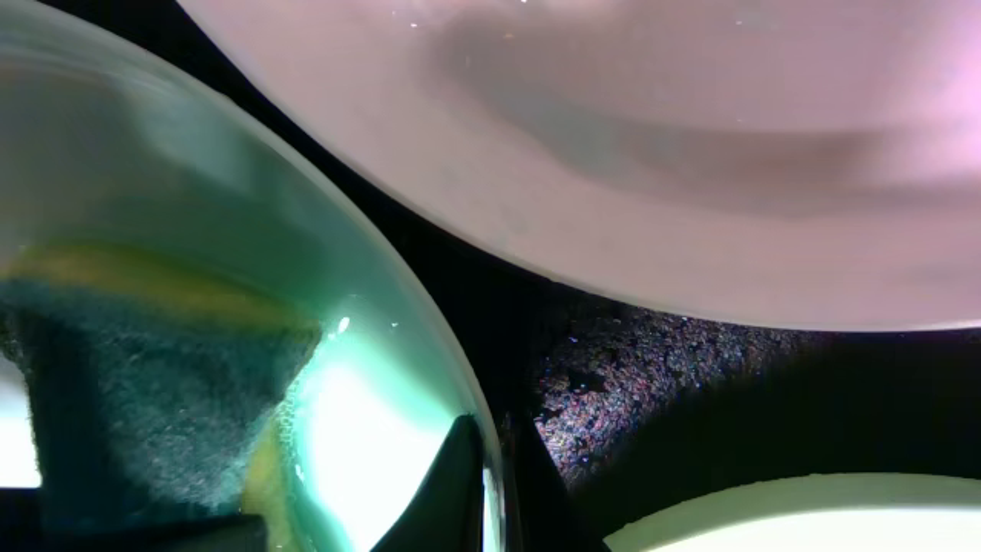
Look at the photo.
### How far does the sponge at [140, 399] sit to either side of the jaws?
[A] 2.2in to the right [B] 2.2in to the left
[B] 2.2in to the left

